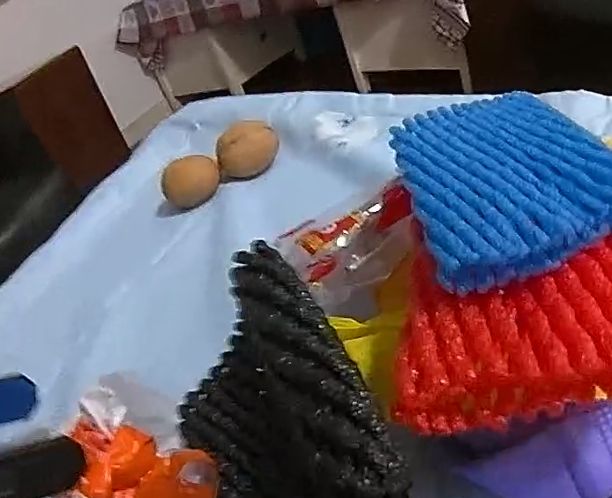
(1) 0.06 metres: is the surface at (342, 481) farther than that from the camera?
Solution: Yes
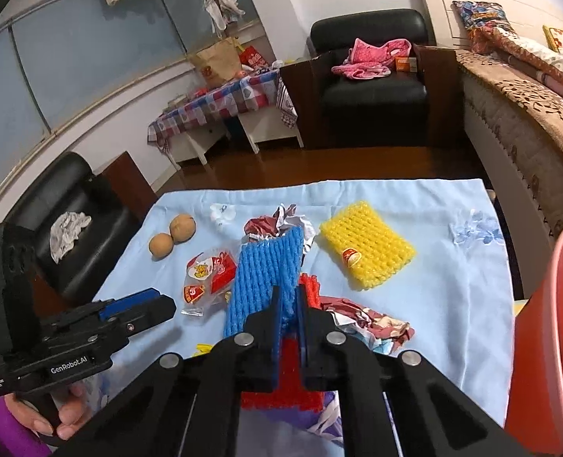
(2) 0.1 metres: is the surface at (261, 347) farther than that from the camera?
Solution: No
